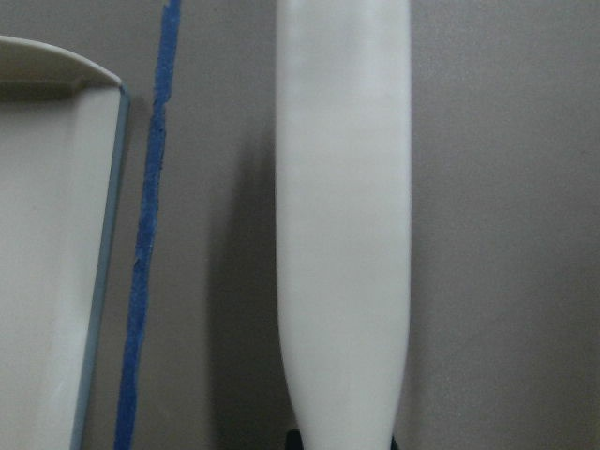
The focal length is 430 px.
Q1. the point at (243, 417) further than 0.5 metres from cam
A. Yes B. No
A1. B.

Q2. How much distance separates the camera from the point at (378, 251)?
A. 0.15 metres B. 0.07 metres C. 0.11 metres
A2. A.

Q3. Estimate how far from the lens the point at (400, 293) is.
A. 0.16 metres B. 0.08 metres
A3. A.

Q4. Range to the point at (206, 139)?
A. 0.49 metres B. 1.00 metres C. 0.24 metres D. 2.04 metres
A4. C.

